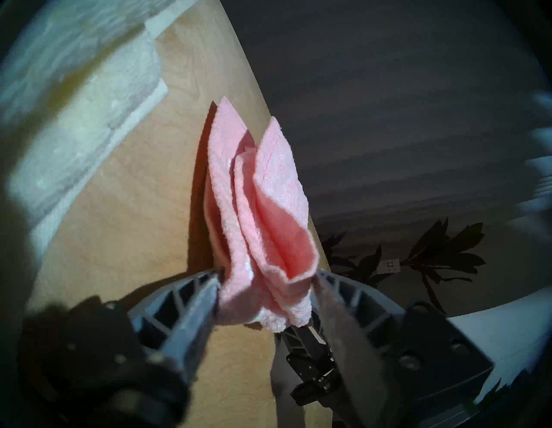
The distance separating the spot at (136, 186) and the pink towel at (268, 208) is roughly 7.0 centimeters.
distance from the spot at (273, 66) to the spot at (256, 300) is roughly 83.6 centimeters
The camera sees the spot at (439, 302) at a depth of 101.4 centimeters.
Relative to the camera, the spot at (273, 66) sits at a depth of 71.4 centimeters.
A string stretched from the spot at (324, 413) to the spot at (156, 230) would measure 51.5 centimeters.
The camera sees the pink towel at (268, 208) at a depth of 12.4 centimeters.
